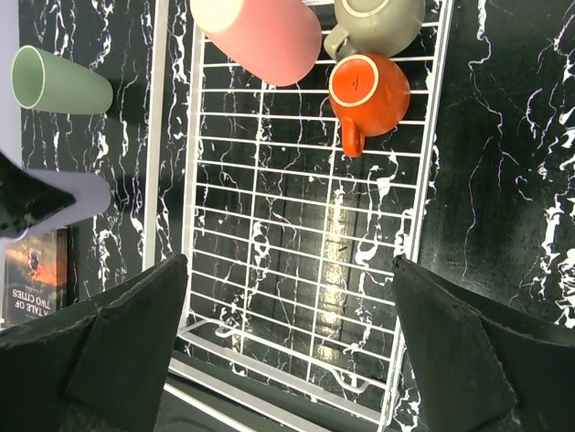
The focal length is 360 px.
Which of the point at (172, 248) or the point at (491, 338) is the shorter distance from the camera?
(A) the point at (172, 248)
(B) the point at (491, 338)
(B) the point at (491, 338)

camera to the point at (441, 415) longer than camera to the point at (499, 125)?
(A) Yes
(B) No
(B) No

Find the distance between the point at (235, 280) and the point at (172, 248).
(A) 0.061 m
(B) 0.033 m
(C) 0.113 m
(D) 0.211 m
(C) 0.113 m

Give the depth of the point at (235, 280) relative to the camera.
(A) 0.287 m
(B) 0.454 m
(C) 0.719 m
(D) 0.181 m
(B) 0.454 m

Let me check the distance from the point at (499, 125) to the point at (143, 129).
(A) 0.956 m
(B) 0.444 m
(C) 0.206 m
(B) 0.444 m

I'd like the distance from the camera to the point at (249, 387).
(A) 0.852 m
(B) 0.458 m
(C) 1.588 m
(B) 0.458 m

